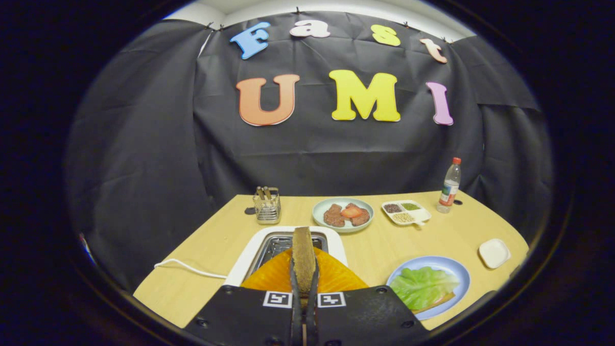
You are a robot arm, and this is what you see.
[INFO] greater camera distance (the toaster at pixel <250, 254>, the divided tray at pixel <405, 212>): divided tray
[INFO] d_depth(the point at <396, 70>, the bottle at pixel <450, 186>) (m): 0.209
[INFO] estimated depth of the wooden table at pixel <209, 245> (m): 0.372
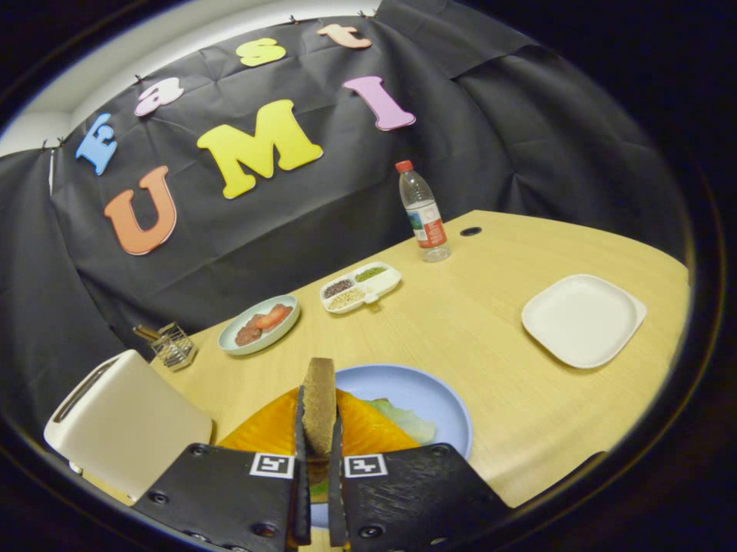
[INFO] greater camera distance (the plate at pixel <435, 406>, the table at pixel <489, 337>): table
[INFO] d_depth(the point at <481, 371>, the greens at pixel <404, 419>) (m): 0.059
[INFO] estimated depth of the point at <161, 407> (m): 0.147
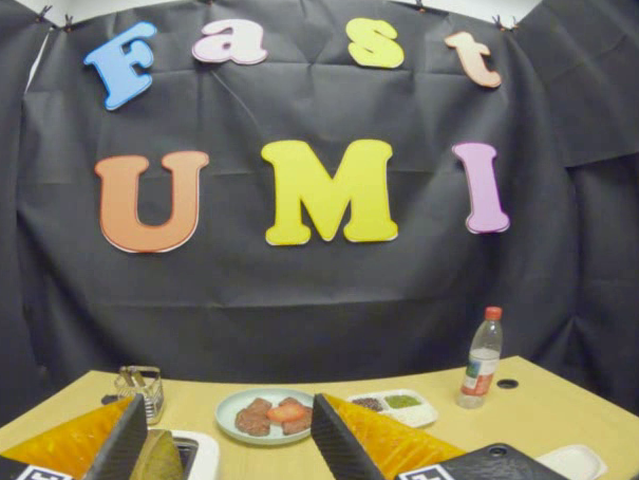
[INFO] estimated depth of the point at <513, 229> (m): 0.969
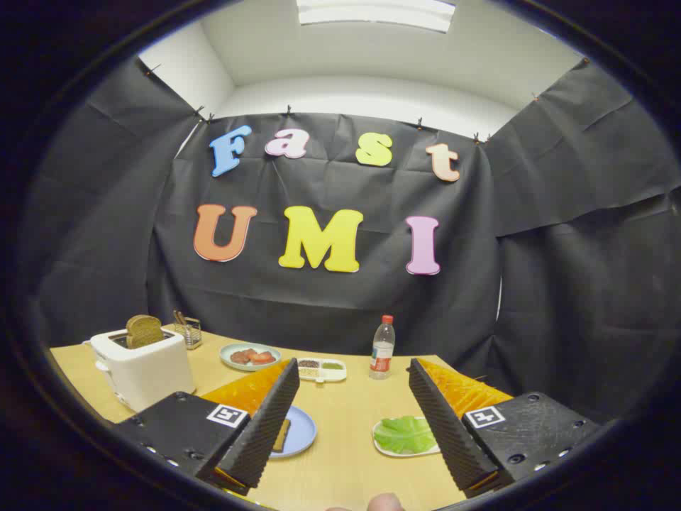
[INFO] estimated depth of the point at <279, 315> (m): 0.949
